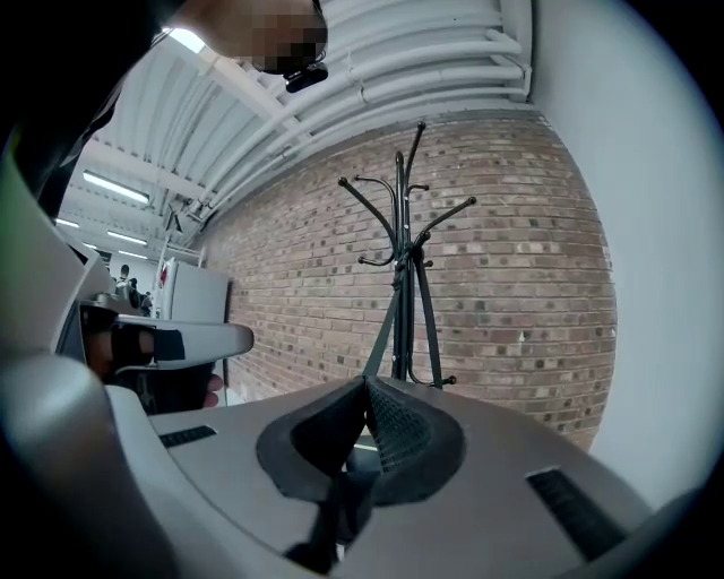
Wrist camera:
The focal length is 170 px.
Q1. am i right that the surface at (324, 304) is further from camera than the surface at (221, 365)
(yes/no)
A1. no

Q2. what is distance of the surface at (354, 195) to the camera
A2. 37.1 centimetres

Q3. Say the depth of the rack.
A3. 36.4 centimetres

